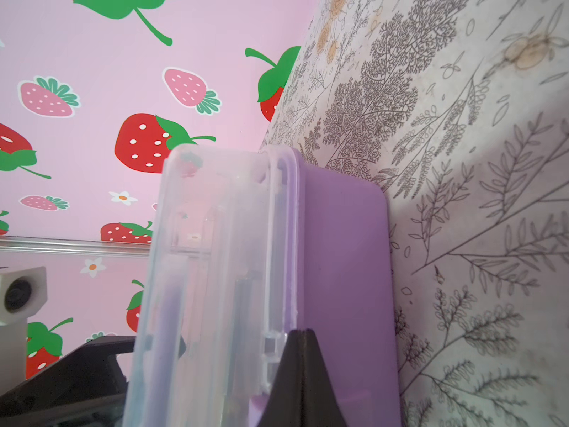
Operator: Estimate depth: the point at x=26, y=189. (Unit: mm) A rough figure will do. Return JSON.
Robot: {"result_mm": 623}
Operator: whether the point at x=304, y=239 is farther from the viewer than the point at x=353, y=113
Return JSON.
Robot: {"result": false}
Operator: Which is the closer of the two, the point at x=488, y=216 or the point at x=245, y=38? Return JSON.
Robot: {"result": "point at x=488, y=216"}
Operator: I'd like to know which is nearer the camera: the point at x=206, y=88 or the point at x=453, y=170. Return JSON.
Robot: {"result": "point at x=453, y=170"}
Operator: Give me the direct distance from the point at x=453, y=170 to the point at x=304, y=239. (Unit: mm) A rough figure will do. Return JSON.
Robot: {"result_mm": 82}
